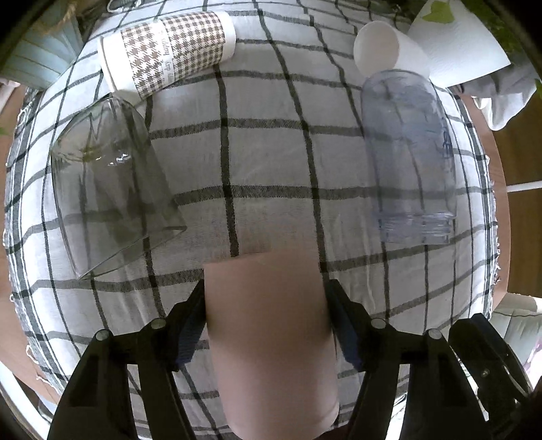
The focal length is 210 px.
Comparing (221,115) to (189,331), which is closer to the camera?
(189,331)

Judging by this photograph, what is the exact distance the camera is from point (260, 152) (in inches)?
5.35

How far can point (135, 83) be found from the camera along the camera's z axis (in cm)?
8.6

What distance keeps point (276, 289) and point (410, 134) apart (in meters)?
0.114

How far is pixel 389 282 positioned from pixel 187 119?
205 millimetres

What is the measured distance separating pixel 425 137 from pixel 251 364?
15.2 centimetres

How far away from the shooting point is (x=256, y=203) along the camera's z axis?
0.135m

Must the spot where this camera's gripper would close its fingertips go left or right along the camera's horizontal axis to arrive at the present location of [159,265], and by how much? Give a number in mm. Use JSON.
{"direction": "left", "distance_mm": 73}

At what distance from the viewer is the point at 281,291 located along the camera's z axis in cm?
8.7

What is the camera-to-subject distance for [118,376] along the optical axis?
4.8cm

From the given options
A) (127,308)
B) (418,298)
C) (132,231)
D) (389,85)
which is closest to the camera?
(132,231)

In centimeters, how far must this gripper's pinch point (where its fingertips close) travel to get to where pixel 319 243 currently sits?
4.5

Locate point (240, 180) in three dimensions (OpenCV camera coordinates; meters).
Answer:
(-0.019, -0.032, 0.134)

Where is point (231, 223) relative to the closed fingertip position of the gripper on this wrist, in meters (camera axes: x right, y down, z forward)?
(-0.024, -0.039, 0.003)

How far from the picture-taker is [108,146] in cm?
7.4

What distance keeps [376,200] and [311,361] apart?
0.415 ft

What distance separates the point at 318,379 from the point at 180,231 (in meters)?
0.119

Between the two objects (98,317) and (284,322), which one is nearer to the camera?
(284,322)

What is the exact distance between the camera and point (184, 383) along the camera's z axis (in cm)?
12.5

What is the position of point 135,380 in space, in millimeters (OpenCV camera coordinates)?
(-116, 132, 118)

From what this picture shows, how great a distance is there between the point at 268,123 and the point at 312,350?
0.145 meters

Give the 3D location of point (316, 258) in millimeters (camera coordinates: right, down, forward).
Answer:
(33, 19, 141)

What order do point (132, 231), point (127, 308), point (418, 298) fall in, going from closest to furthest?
point (132, 231), point (127, 308), point (418, 298)

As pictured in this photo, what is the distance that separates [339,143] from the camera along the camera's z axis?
145 millimetres

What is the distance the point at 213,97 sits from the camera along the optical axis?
5.16 inches

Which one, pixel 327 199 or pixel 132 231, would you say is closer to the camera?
pixel 132 231

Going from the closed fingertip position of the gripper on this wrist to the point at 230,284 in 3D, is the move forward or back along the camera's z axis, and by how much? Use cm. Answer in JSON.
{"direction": "back", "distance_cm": 4.1}
